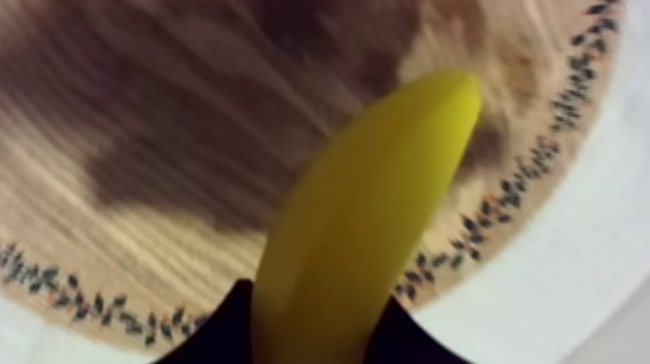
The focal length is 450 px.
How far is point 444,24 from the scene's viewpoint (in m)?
0.145

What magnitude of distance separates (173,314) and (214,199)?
60 mm

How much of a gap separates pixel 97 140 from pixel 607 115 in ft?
0.742

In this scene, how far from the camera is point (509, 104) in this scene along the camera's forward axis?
6.53 inches

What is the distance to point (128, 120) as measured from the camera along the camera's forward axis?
0.138 m

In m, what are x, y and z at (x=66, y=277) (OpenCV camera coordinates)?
(-0.106, 0.039, 0.156)

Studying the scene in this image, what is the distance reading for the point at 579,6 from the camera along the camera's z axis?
0.144 m

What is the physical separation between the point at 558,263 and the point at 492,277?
0.051m

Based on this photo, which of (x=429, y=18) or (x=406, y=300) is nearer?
(x=429, y=18)

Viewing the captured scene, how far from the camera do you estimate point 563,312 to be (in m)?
0.279

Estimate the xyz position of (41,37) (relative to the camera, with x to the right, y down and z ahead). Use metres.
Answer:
(-0.090, -0.047, 0.115)

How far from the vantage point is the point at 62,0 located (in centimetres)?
11.1

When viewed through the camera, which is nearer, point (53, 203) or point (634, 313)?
point (53, 203)

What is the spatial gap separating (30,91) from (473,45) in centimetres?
15.7

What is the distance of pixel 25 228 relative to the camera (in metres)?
0.142

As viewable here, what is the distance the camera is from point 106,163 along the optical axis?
0.143 meters

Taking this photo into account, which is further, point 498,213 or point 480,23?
point 498,213
